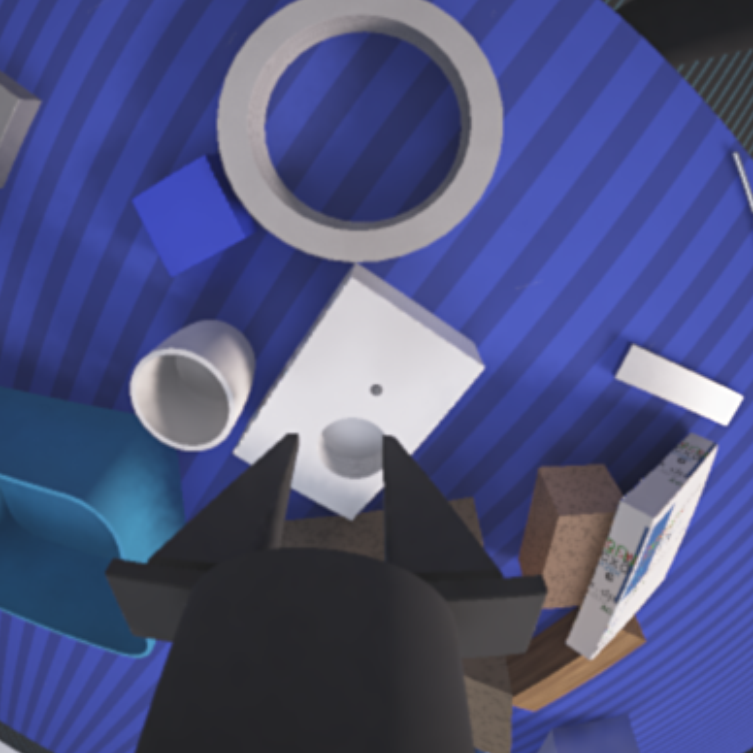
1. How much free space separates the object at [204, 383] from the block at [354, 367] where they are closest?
0.7cm
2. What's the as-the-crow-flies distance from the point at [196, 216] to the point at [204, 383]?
7.7cm
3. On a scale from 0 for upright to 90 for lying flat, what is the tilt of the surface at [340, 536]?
0 degrees
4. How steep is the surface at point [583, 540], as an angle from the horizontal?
0 degrees
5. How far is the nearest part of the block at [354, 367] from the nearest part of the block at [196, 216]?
4.0cm
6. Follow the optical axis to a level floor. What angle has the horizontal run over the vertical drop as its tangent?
25 degrees
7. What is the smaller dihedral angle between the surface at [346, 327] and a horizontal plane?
0 degrees
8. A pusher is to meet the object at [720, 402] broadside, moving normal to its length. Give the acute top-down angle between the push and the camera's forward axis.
20 degrees
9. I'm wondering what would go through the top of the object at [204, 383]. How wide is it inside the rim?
3.9cm
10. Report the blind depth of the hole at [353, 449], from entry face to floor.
1.5cm
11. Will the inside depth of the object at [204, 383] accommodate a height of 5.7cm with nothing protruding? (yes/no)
no
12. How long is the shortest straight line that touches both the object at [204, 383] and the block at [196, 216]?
2.2cm
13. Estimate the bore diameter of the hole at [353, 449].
3.0cm
